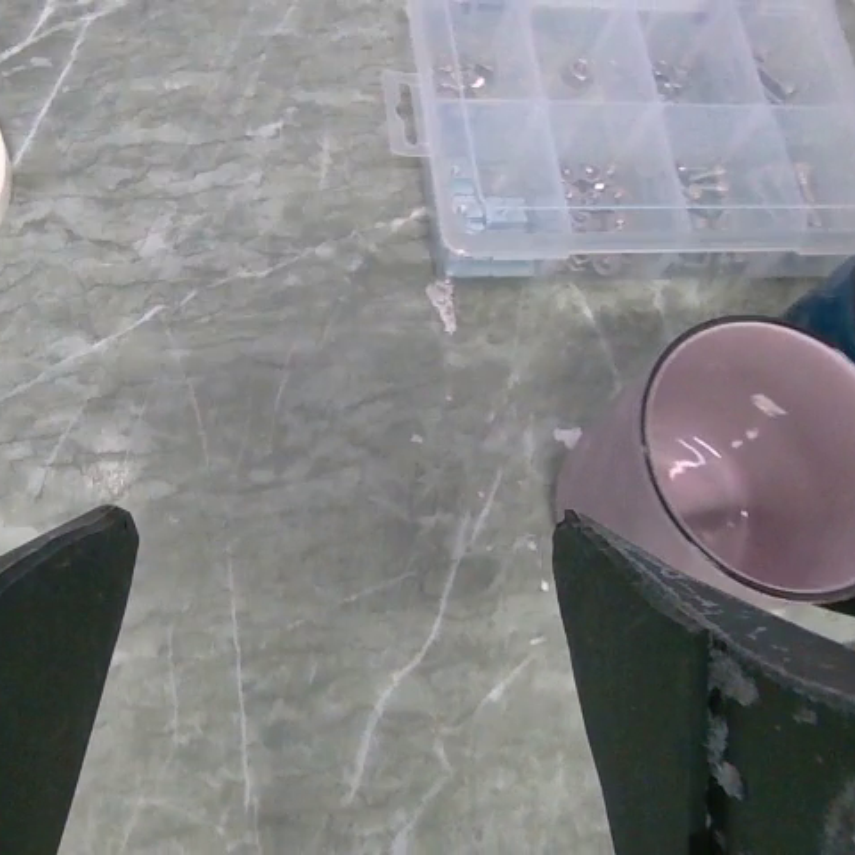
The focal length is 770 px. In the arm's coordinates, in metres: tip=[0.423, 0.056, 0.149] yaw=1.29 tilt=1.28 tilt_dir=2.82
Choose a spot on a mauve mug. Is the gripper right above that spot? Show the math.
Mauve mug: at (741, 464)
Where the gripper would land: (308, 625)
Offset right in the picture ≈ 0.168 m
Offset up in the picture ≈ 0.063 m
Picture right, in the arm's axes = (cos(yaw), sin(yaw)) = (cos(1.29), sin(1.29)) = (0.277, 0.961)
Picture up, in the arm's axes = (-sin(yaw), cos(yaw)) = (-0.961, 0.277)
Move = offset right × picture right + offset up × picture up = 0.168 × (0.277, 0.961) + 0.063 × (-0.961, 0.277) = (-0.014, 0.179) m
Goal = tip + move = (0.423, 0.056) + (-0.014, 0.179) = (0.409, 0.235) m
Distance to move = √((-0.014)² + 0.179²) = 0.180 m
Lined up (within 0.02 m)? 0.180 ≥ 0.02, so no
